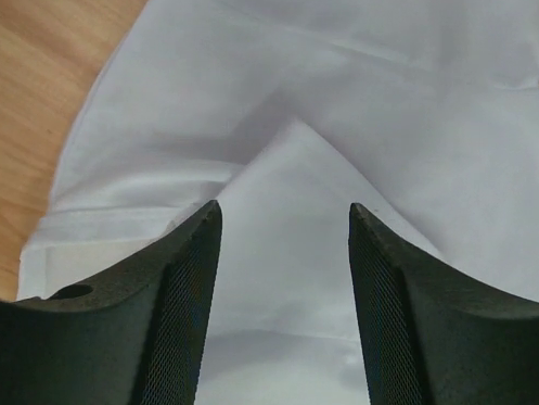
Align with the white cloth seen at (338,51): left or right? right
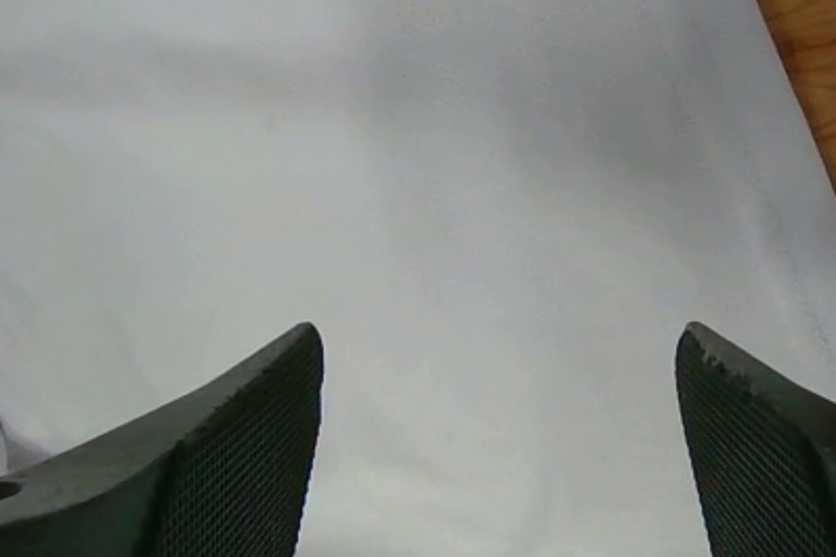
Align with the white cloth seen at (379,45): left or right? left
